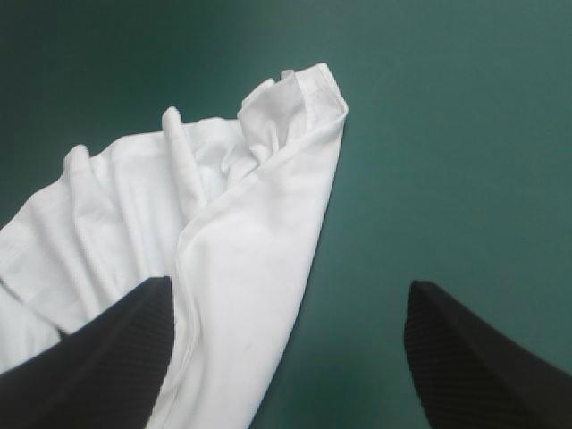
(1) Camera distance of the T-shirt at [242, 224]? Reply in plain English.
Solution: It's about 304 millimetres away.
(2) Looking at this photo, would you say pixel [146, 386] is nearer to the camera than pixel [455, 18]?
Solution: yes
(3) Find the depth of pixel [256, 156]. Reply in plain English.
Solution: Pixel [256, 156] sits about 328 millimetres away.
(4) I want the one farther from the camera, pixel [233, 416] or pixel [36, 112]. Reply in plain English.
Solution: That's pixel [36, 112].
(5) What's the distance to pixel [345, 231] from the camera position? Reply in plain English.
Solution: That's 320 millimetres.
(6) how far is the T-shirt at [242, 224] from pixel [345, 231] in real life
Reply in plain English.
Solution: It comes to 75 millimetres.
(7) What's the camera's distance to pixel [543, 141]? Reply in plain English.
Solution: Pixel [543, 141] sits about 335 millimetres away.
